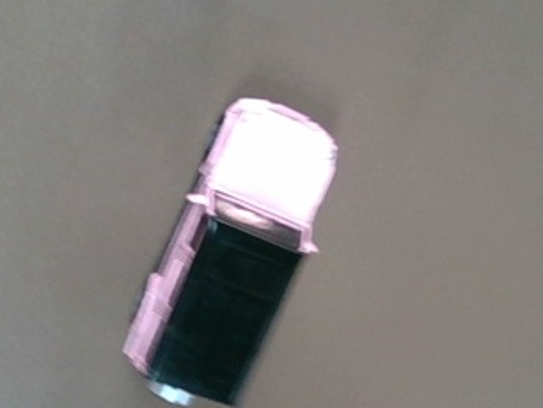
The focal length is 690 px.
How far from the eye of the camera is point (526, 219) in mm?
348

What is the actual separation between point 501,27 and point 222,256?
17.4 centimetres

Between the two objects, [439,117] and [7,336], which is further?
[439,117]

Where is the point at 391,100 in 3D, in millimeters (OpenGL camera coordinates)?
(55, 47, -324)

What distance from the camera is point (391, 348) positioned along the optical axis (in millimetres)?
342

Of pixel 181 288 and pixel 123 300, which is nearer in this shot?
pixel 181 288

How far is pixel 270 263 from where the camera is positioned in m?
0.275

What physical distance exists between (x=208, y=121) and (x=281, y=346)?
112mm

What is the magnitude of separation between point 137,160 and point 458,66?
0.507 ft

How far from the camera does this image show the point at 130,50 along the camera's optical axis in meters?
0.297

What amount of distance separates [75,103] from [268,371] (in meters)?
0.152

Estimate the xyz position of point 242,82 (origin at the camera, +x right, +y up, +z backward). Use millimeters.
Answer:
(-13, 53, -309)

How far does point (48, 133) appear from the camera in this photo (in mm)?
294

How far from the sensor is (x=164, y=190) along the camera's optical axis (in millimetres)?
308

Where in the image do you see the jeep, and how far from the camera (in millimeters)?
(236, 252), 271 millimeters

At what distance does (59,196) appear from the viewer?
29.9 cm

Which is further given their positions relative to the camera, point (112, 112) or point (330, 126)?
point (330, 126)

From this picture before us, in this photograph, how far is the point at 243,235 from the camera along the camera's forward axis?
27.0 cm
